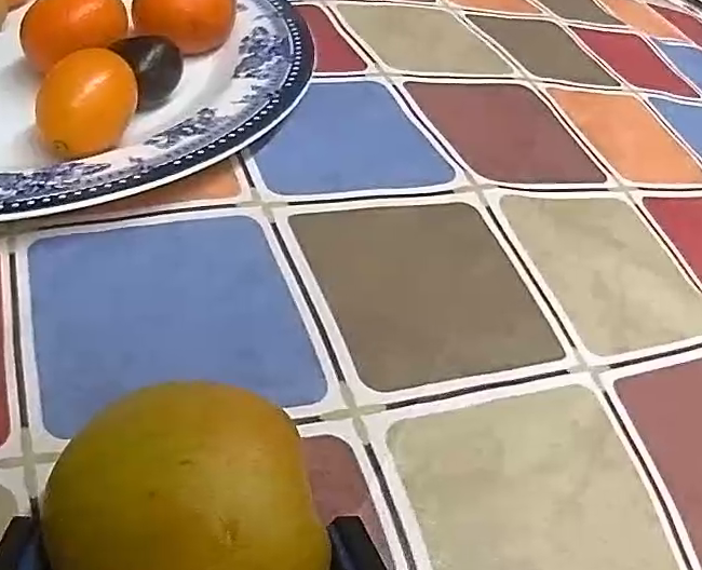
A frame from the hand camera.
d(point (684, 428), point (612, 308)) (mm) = 45
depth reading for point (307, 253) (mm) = 191
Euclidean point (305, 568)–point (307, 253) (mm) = 109
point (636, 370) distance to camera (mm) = 190
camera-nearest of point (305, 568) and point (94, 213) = point (305, 568)
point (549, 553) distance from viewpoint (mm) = 144
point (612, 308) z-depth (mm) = 206
